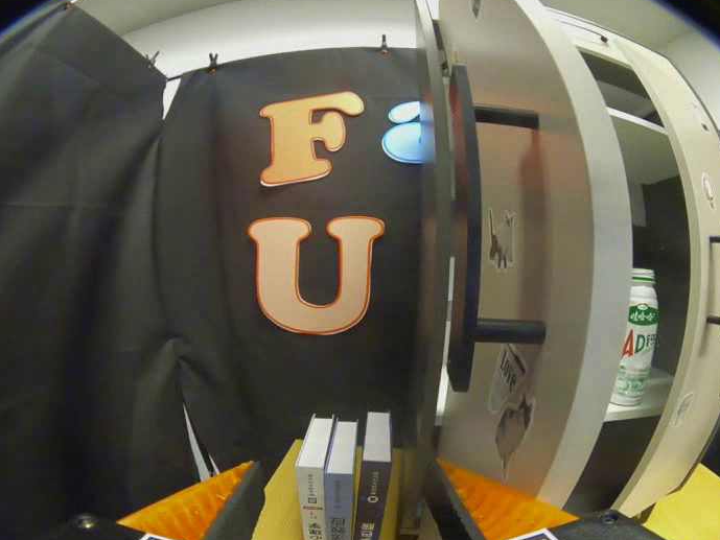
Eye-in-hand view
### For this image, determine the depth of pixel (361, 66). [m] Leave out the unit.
0.822

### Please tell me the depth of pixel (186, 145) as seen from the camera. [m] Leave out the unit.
0.815

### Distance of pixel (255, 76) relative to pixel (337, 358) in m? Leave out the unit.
0.983

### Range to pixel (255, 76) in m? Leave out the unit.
0.848

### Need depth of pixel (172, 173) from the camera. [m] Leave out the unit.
0.800

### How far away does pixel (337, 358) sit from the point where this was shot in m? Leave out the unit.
0.774

